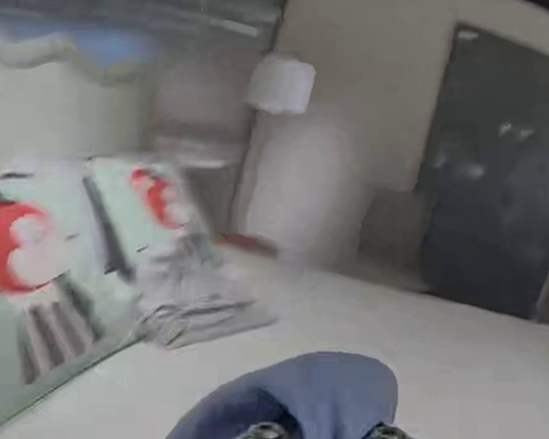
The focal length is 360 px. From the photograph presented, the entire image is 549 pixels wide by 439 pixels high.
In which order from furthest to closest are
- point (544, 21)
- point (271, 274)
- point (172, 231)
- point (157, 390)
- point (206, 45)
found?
point (544, 21) → point (206, 45) → point (271, 274) → point (172, 231) → point (157, 390)

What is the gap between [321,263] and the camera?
2916 mm

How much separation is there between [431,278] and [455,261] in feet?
0.828

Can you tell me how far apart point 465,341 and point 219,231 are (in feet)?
6.502

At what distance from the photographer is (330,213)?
2.842 m

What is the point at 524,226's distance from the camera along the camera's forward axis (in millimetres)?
2457

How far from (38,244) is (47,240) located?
2.4 centimetres

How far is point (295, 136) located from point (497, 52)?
1.808 meters

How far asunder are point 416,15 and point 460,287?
230.8 cm

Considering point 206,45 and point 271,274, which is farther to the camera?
point 206,45

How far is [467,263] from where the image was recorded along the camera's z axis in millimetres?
2633

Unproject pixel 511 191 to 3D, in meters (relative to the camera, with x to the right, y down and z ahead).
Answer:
(1.889, -0.277, 2.454)

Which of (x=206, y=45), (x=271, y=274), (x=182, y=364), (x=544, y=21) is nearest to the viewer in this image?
(x=182, y=364)

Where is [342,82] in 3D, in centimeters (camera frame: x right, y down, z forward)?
(50.5, -109.7, 267.7)

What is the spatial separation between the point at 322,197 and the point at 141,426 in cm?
249.7

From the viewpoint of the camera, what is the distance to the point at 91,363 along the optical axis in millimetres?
551

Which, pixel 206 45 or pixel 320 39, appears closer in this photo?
pixel 206 45

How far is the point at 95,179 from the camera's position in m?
0.865

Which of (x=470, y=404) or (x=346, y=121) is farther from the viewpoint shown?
(x=346, y=121)

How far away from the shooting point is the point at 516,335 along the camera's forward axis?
39.23 inches

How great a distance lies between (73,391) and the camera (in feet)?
1.612

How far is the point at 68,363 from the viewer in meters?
0.493

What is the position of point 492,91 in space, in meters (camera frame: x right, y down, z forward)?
(1.678, -1.086, 2.378)
